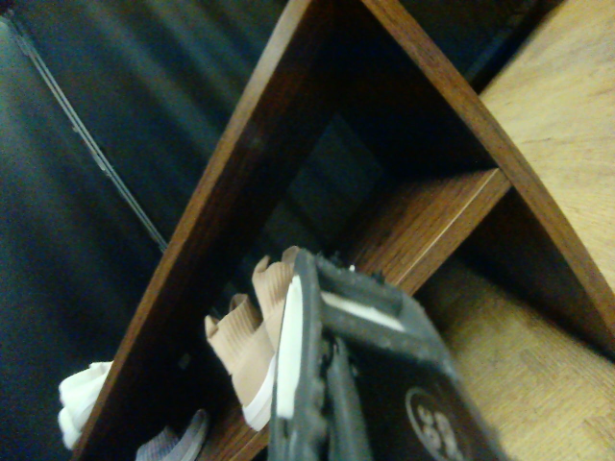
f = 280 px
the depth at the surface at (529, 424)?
~18.1 centimeters
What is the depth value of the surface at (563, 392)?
~17.9 centimeters
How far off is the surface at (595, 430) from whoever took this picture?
~15.1 centimeters
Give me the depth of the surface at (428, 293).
~35.7 centimeters
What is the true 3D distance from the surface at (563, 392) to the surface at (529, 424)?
~3.1 centimeters
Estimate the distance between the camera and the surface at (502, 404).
~20.4 centimeters
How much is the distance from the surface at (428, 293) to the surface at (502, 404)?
~15.8 centimeters
